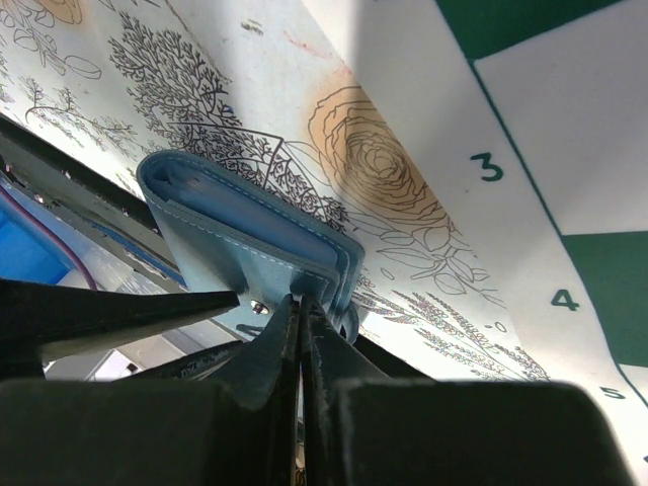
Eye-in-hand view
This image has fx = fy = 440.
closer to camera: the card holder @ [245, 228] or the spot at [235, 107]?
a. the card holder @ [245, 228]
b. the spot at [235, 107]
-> b.
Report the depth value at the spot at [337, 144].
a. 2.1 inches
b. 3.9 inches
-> b.
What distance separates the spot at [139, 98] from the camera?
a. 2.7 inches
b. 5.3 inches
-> b.
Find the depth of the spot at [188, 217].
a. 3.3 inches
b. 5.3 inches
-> b.
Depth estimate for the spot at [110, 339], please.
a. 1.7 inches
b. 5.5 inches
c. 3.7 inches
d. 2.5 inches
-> b.
